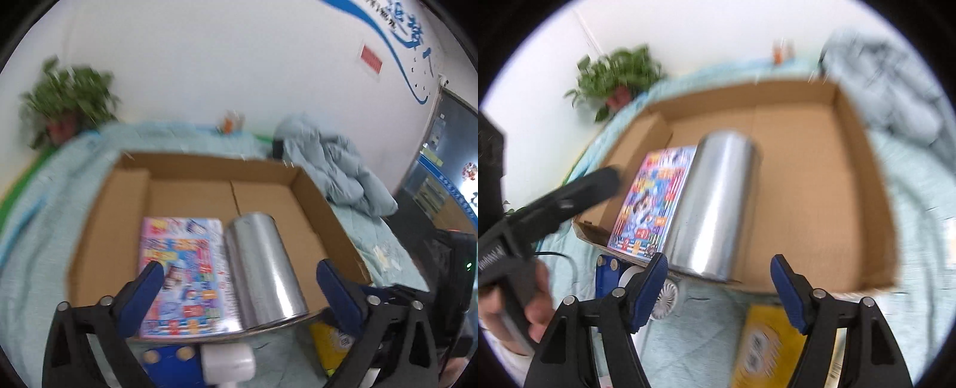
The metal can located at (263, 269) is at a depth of 8 inches.
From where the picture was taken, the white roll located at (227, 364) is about 6 inches away.
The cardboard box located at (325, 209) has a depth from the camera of 14 inches.
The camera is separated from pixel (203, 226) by 11 inches.
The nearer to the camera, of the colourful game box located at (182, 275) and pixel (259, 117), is the colourful game box located at (182, 275).
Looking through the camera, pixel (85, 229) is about 7 inches away.
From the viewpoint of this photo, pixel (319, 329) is 8 inches away.
